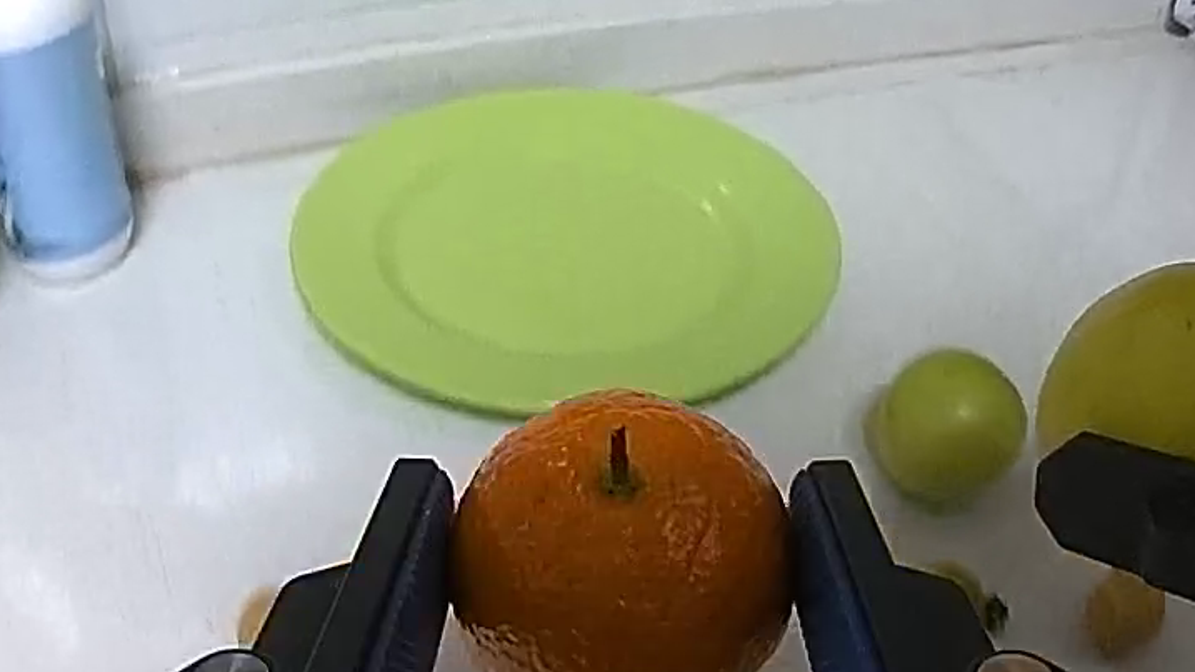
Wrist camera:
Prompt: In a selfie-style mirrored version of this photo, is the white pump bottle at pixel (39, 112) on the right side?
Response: yes

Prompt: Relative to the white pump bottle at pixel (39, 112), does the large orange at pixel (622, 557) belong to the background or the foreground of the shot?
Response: the foreground

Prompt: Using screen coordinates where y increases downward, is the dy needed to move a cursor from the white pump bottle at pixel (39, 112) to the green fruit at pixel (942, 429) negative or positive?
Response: positive

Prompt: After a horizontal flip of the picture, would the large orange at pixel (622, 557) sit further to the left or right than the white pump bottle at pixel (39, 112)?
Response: left

